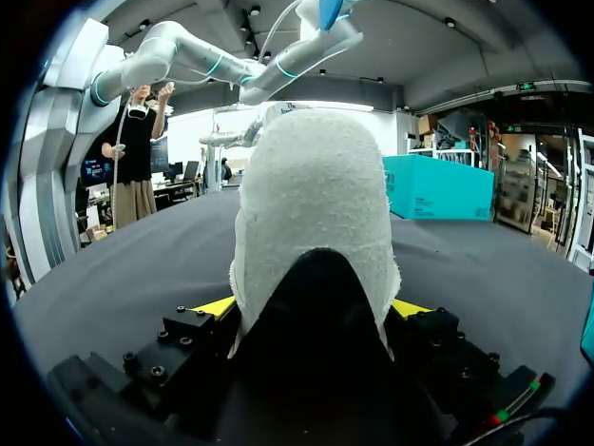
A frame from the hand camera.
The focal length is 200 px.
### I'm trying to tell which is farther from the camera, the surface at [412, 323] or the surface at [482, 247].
surface at [482, 247]

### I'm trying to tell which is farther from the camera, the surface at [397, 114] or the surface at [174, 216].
surface at [397, 114]

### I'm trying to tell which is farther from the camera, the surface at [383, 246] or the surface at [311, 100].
surface at [311, 100]

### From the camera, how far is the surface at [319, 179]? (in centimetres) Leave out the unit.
7.3

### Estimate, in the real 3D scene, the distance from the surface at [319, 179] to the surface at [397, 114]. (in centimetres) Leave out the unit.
553.5

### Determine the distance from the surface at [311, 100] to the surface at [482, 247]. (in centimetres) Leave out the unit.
498.6

